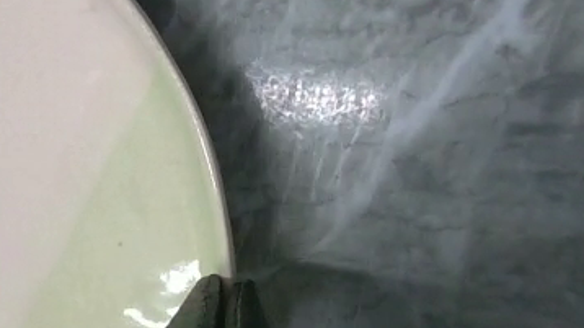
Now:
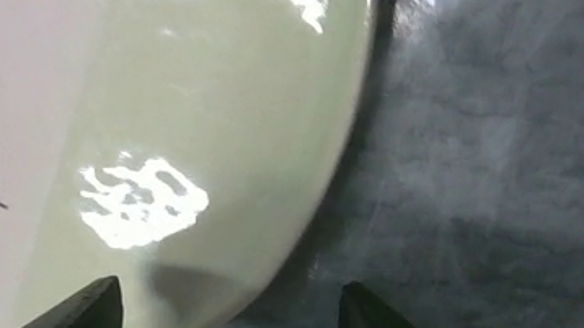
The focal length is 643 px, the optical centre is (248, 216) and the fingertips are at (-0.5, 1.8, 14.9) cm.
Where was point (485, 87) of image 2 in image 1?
[438, 207]
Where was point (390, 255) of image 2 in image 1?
out of view
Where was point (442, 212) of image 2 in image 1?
[414, 310]
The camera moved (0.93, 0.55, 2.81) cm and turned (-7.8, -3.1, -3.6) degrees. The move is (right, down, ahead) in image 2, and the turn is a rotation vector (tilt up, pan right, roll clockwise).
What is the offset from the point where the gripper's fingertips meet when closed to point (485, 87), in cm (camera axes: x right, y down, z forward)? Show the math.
Match in image 1: (438, 207)
Lens distortion: small
With the camera's turn undone = (438, 207) rotated by (7.8, 3.1, 3.6) degrees = (482, 131)
Parallax in y = 131 - 87 = 44 px
Pixels from centre = 131 - 216 = -85 px
Depth = (focal length · move down - pixels from centre · move ahead) / parallax = (643 · 0.55 - (-85) · 2.81) / 44 = (353.65 - (-238.85)) / 44 = 592.5 / 44 = 13.5 cm
Right of the camera = (x - centre x) · depth / focal length = (485 - 248) · 13.5 / 643 = 5.0 cm
Down from the camera = (y - centre y) · depth / focal length = (87 - 216) · 13.5 / 643 = -2.7 cm
Offset = (right, down, depth) - fingertips = (5.0, -2.7, 13.5) - (-0.5, 1.8, 14.9) = (5.5, -4.5, -1.4) cm
If I closed now, would that point be between the fingertips? no
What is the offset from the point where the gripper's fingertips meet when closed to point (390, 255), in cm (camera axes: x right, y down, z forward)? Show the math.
Match in image 1: out of view, so can't triangulate
Estimated depth ≈ 14.6 cm
Right of the camera = (x - centre x) · depth / focal length = (390 - 248) · 14.6 / 643 = 3.2 cm
Down from the camera = (y - centre y) · depth / focal length = (255 - 216) · 14.6 / 643 = 0.9 cm
Offset = (right, down, depth) - fingertips = (3.2, 0.9, 14.6) - (-0.5, 1.8, 14.9) = (3.7, -0.9, -0.3) cm
If I closed now, would that point be between the fingertips? maybe
